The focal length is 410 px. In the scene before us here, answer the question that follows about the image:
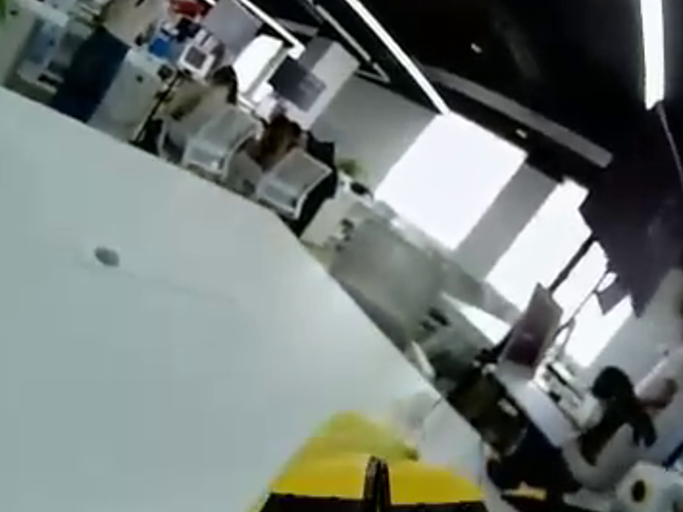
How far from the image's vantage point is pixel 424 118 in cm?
568.3

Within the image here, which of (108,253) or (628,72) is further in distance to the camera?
(628,72)

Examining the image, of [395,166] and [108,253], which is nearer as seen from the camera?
[108,253]

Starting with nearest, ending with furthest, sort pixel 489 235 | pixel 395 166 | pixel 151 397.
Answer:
1. pixel 151 397
2. pixel 489 235
3. pixel 395 166

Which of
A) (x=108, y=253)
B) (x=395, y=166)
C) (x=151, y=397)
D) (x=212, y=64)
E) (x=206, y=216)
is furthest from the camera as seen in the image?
(x=395, y=166)

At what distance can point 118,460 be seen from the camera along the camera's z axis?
266mm

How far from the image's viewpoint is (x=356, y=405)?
0.609 meters

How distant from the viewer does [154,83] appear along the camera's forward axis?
8.750 ft

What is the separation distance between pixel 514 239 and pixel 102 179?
4.803 meters

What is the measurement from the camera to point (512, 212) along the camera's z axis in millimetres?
4825

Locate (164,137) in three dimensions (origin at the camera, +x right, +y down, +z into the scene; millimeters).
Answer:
(-1276, -841, 2634)

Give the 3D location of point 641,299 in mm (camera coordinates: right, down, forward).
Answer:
(891, 126, 972)

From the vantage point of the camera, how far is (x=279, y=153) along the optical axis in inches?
126.20

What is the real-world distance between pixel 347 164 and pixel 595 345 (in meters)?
3.483

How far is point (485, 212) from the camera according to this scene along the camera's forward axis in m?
5.006

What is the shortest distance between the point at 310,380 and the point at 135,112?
2.901 m

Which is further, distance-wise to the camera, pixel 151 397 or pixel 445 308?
pixel 445 308

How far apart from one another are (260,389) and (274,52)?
6.810m

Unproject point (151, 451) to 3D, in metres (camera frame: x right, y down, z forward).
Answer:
(-0.171, 0.168, 0.300)

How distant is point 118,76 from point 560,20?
10.632 feet

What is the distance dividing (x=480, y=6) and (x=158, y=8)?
8.356ft

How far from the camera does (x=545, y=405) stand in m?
0.949

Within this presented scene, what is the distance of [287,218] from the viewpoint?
342.1 cm
